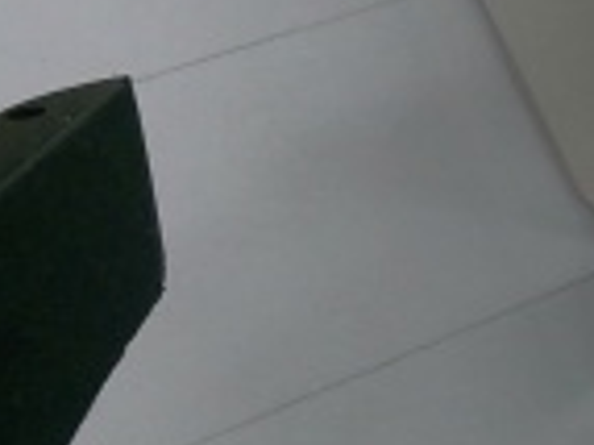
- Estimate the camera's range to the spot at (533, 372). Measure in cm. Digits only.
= 18.4
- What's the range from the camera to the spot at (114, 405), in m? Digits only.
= 0.198
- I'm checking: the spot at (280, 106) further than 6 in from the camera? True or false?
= True.
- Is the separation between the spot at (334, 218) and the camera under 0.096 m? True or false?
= False.
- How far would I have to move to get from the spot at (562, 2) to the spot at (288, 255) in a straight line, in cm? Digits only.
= 8.3
